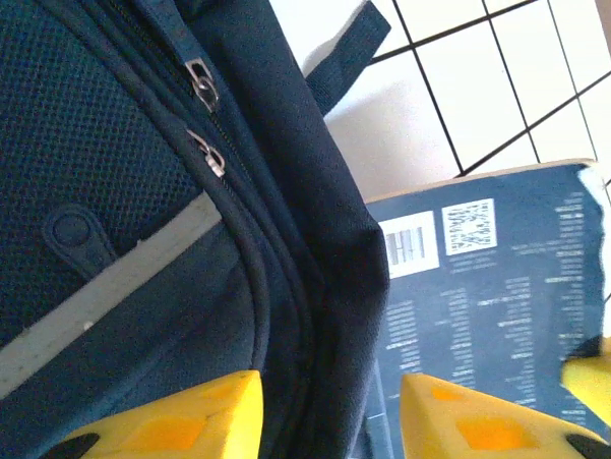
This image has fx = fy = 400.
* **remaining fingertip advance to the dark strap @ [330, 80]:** 19.6 centimeters
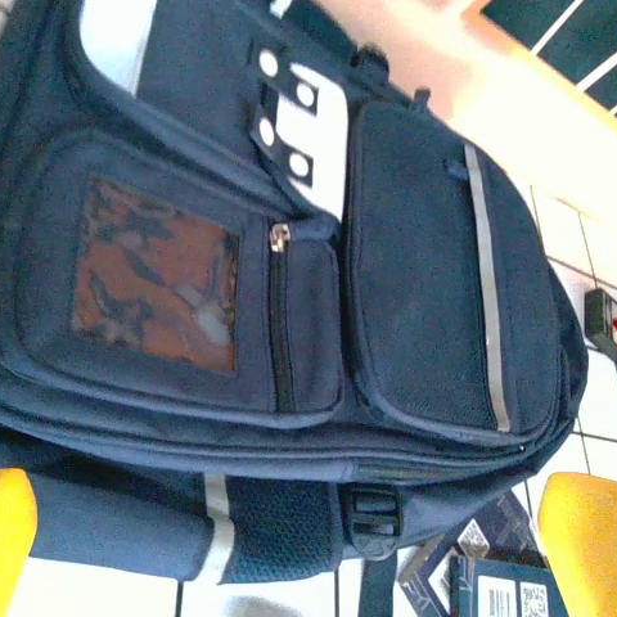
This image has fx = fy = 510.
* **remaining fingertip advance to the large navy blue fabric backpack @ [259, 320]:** 16.3 centimeters
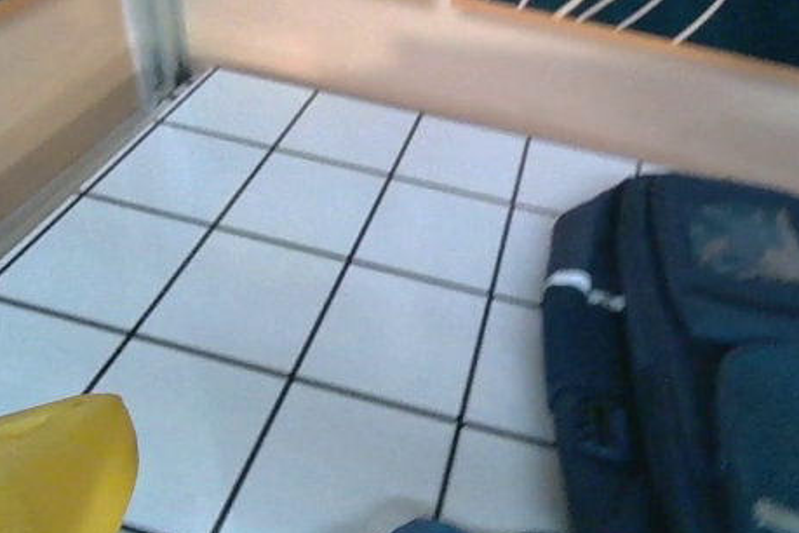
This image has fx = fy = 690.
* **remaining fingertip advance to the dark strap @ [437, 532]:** 15.3 centimeters
